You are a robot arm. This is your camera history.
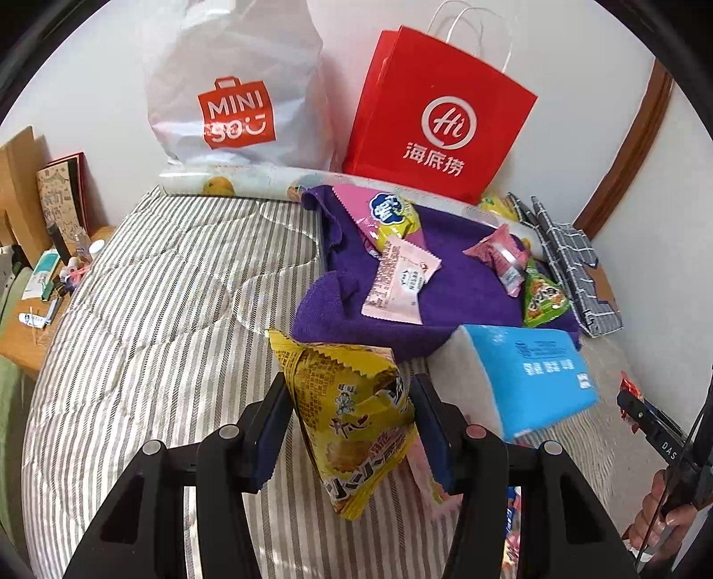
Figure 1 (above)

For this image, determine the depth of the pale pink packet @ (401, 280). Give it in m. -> 0.231 m
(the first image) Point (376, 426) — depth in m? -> 0.092 m
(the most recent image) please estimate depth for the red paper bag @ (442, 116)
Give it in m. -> 0.296 m
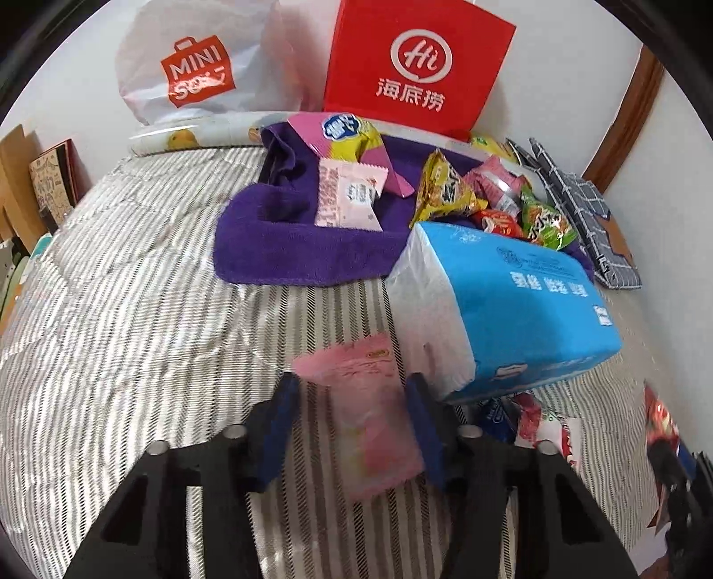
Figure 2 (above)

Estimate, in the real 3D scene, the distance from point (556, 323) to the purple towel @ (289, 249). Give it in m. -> 0.145 m
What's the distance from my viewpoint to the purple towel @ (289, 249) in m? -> 0.144 m
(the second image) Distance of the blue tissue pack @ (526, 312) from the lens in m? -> 0.105 m
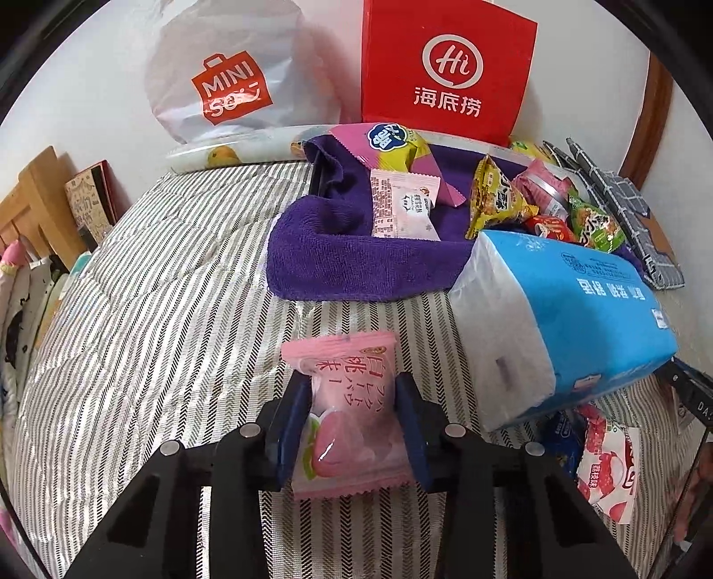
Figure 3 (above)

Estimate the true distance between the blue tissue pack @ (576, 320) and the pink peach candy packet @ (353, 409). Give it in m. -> 0.095 m
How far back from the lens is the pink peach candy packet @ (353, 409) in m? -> 0.097 m
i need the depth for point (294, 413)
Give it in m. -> 0.087 m
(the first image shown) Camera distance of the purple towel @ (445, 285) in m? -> 0.291 m
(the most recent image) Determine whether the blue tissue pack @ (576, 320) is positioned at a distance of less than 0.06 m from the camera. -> no
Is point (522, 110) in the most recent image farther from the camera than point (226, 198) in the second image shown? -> yes
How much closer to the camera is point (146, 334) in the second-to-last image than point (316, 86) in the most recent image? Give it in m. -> 0.132 m
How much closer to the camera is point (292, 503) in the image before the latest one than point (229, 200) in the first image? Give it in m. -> 0.207 m
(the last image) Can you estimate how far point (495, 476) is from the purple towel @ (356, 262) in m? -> 0.115 m
